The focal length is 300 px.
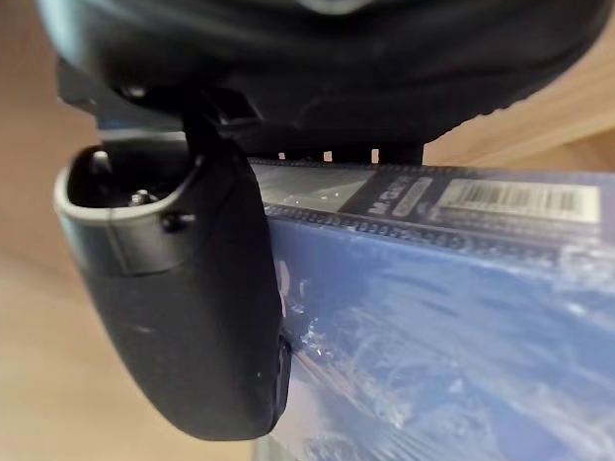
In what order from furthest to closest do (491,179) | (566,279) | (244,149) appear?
(244,149) → (491,179) → (566,279)

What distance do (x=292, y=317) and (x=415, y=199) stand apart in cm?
4.6

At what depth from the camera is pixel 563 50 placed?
0.150ft

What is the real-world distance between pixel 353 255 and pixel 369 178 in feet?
0.083

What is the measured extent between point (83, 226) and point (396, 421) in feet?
0.287

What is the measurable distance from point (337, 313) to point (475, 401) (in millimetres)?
34

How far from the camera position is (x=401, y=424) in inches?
3.20

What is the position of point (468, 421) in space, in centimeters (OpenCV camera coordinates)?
(3.7, 4.3, 6.6)

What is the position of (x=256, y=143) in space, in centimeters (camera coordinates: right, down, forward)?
(-1.3, -2.3, 7.8)

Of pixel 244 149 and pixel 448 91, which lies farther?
pixel 244 149

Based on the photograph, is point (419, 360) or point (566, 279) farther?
point (419, 360)

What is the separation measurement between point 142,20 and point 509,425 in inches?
3.71

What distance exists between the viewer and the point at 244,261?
58 millimetres

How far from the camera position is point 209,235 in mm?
51

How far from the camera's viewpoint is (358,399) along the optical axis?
0.086 m

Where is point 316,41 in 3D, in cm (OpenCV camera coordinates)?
(0.1, -2.6, 4.2)

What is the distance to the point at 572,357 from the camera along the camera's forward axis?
0.151 ft

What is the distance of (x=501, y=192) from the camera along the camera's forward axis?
60 millimetres

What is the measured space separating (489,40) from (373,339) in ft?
0.201

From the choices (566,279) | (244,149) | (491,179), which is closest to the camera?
(566,279)

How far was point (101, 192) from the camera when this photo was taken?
0.052 m

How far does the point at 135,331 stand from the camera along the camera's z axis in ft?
0.176

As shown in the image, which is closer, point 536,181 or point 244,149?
point 536,181
